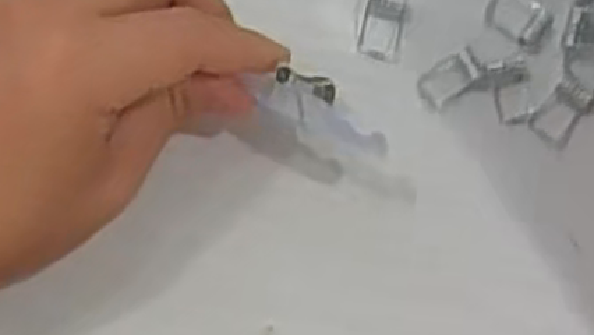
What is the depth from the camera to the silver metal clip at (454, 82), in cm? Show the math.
Opposite edges: (419, 95), (479, 62)
Physical size parallel to the image plane ≈ 2.5 cm
Size in pixels = √((479 - 419)² + (95 - 62)²) = 68 px
Focal length ≈ 1090 px
Distance = focal length · physical size / size in pixels = 1090 · 2.5 / 68 = 40.1 cm
